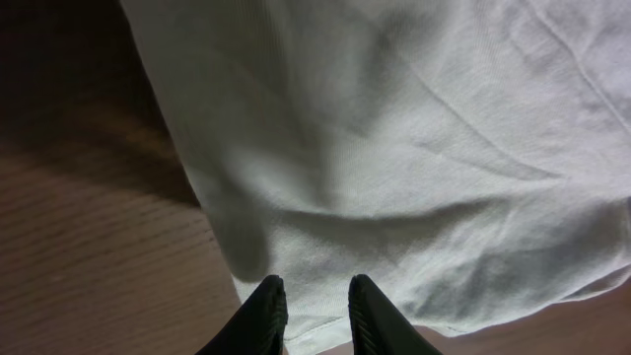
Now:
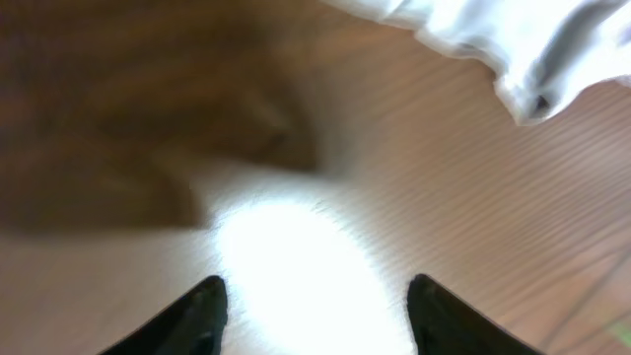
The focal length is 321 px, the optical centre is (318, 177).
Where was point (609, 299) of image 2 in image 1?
out of view
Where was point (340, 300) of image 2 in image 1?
[448, 178]
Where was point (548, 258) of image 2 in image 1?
out of view
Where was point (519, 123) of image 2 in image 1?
out of view
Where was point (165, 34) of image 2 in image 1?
out of view
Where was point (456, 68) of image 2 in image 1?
out of view
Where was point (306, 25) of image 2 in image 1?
out of view
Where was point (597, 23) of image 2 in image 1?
out of view
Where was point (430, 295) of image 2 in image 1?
on the gripper
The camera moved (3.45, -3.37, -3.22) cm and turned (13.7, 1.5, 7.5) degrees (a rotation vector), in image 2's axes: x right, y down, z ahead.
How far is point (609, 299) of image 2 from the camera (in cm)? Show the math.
Match in image 1: out of view, so can't triangulate
Depth ≈ 21.5 cm
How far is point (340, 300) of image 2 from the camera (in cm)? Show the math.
Match in image 1: (448, 178)
Lens distortion: small
Without the rotation = (448, 178) rotated by (-13.7, -1.5, -7.5) degrees = (445, 239)
Shift in x = 445 - 340 = 105 px
Pixels from centre = 445 - 318 = 127 px
Depth = (focal length × move right - pixels from centre × move ahead) / shift = (321 × 3.45 - 127 × (-3.22)) / 105 = (1107.45 - (-408.94)) / 105 = 1516.39 / 105 = 14.4 cm
